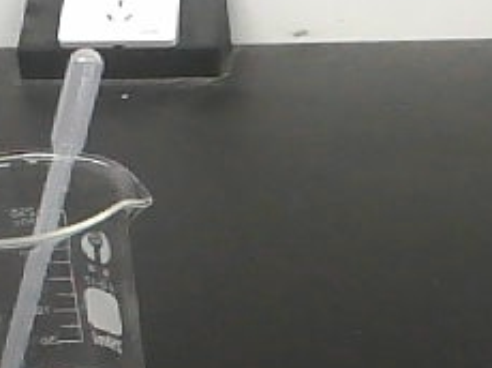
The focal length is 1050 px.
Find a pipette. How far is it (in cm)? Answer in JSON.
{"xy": [39, 257], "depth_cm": 33.4}
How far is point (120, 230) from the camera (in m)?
0.360
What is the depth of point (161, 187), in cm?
60.6
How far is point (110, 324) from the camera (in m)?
0.364
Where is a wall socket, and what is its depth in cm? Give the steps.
Position in the image: (123, 1)
Endpoints: (63, 2), (178, 2)
Apparent size = 178 − 63 = 115 px
True size ≈ 8.7 cm
Distance = focal length × true size / apparent size = 1050 × 8.7 / 115 = 79.4 cm
